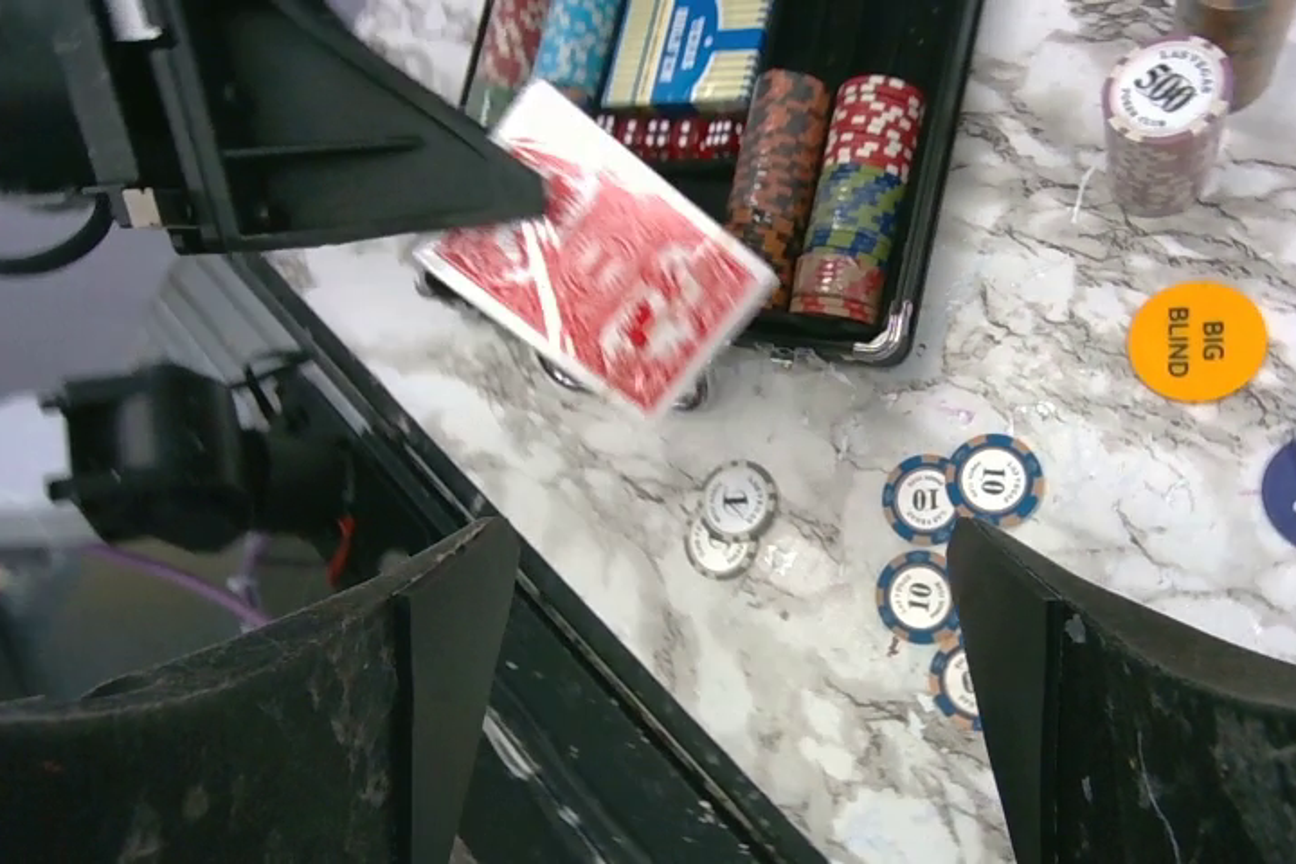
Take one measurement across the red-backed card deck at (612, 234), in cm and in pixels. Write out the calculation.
Actual span ≈ 6.3 cm
Edges: (529, 343), (658, 176)
Apparent span = √((658 - 529)² + (343 - 176)²) = 211 px
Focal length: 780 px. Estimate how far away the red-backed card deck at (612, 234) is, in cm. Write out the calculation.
Distance = focal length × actual span / apparent span = 780 × 6.3 / 211 = 23.3 cm
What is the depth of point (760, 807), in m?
0.36
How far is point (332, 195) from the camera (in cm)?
21.4
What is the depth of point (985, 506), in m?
0.33
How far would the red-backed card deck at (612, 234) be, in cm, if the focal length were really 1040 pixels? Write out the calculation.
Distance = focal length × actual span / apparent span = 1040 × 6.3 / 211 = 31.1 cm
